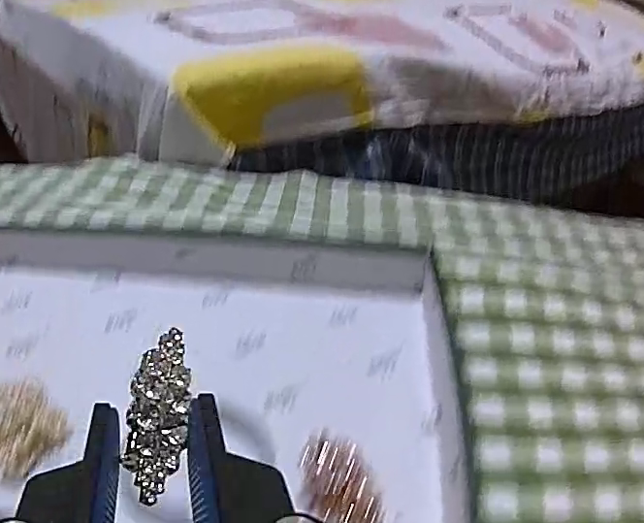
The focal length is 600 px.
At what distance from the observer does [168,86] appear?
53.1cm

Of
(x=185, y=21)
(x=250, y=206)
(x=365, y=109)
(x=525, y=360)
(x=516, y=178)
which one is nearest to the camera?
(x=525, y=360)

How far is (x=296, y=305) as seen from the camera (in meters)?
0.356

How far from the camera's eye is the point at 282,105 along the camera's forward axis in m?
0.590

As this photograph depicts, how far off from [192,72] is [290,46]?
0.470 feet

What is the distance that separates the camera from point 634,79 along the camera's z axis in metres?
1.024

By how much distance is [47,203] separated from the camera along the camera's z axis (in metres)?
0.445

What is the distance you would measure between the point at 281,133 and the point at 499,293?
1.028ft

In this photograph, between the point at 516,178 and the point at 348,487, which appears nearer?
the point at 348,487

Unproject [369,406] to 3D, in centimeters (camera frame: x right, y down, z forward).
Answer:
(2.6, 7.1, 29.4)

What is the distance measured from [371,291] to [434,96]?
41.9 cm

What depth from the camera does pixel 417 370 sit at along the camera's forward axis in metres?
0.318

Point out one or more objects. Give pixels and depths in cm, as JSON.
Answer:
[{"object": "box", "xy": [170, 270], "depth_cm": 36.8}]

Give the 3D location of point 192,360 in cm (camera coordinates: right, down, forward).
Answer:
(-6.9, 5.3, 31.2)

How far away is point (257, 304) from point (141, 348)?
0.076 meters

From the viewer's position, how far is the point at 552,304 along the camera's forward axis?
37.5 cm

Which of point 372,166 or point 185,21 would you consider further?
point 185,21

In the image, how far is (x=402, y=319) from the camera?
1.158 ft
